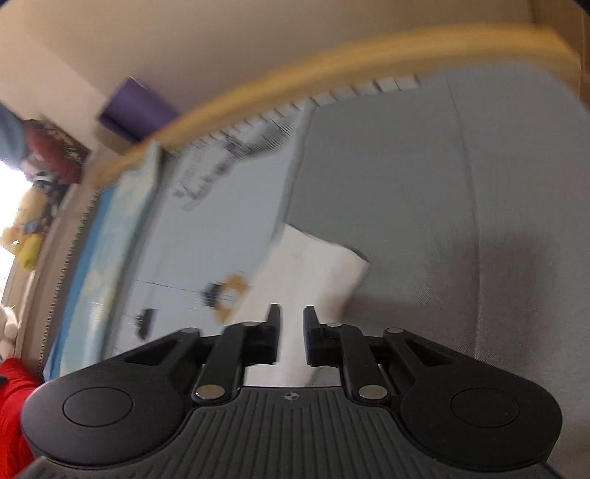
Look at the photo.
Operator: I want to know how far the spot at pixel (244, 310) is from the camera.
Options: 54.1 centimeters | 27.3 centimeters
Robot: 27.3 centimeters
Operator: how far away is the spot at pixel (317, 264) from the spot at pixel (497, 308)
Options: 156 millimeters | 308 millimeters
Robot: 156 millimeters
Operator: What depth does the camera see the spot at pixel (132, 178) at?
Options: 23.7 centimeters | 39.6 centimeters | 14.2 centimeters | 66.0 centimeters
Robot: 66.0 centimeters
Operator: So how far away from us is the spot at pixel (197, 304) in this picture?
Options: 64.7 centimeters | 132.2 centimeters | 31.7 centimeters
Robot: 31.7 centimeters
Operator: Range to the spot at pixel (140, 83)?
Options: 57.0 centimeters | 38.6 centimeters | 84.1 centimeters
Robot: 84.1 centimeters
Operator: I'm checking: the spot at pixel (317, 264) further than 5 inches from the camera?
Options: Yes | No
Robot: Yes
